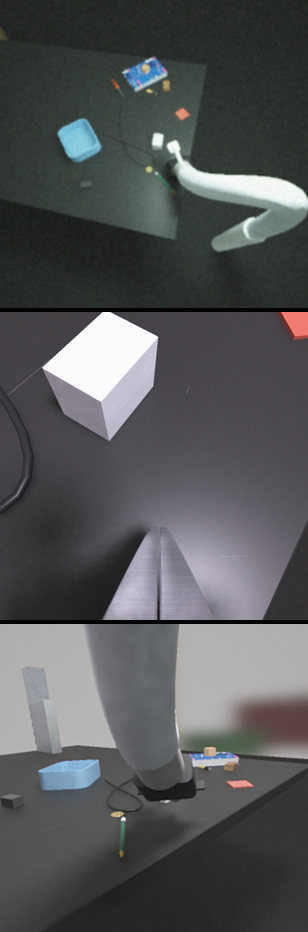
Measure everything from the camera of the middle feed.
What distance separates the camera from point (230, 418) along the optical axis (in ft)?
0.589

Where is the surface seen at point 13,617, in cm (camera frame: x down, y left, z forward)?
(7.8, 7.2, 12.4)

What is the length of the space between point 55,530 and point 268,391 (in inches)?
7.26

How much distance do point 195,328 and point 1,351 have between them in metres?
0.160

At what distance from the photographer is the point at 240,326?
8.58 inches

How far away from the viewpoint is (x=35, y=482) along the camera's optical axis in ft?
0.495

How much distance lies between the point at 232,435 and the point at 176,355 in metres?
0.082

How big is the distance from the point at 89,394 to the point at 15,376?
93 millimetres

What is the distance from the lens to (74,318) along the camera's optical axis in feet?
0.679

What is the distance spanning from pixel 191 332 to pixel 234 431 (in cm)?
10.1

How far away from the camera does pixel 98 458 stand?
160 millimetres

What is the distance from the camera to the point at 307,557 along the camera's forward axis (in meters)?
0.835

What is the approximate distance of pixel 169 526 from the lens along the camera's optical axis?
0.147m

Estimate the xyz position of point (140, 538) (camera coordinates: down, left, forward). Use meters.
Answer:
(0.043, 0.008, 0.143)

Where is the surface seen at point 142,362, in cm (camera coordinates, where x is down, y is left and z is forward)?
(-6.2, 0.7, 14.4)

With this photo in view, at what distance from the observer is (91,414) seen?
0.144 m

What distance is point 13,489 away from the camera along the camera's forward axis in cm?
14.8
